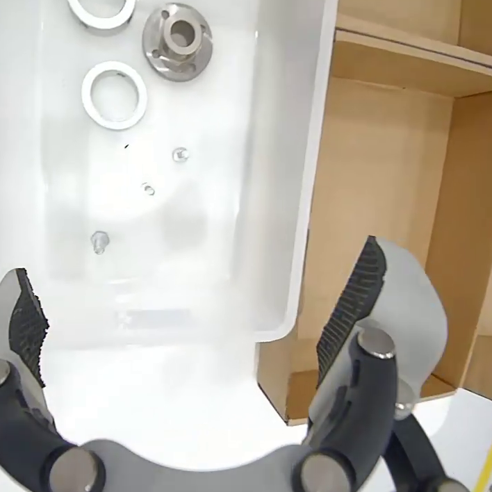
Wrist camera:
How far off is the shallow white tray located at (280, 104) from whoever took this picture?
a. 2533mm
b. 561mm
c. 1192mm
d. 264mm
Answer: d
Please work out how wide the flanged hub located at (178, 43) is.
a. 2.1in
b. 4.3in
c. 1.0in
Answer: a
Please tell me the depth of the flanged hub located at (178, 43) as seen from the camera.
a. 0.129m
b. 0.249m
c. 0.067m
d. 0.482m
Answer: b
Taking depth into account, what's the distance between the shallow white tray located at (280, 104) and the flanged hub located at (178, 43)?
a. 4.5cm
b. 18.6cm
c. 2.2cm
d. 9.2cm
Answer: d
